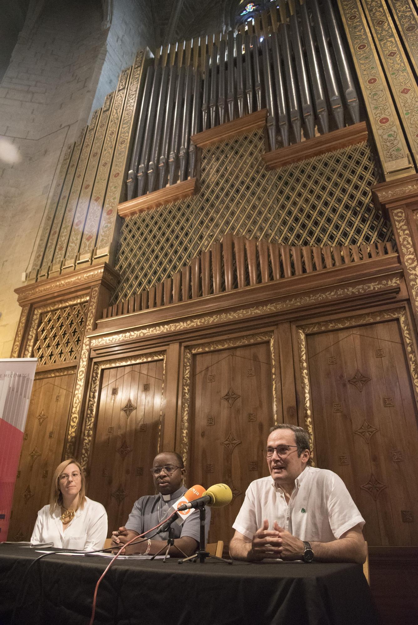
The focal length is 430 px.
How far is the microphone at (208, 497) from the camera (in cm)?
176.2
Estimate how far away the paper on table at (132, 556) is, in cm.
190.7
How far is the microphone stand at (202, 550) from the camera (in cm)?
172.8
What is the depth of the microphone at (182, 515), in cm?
180.7
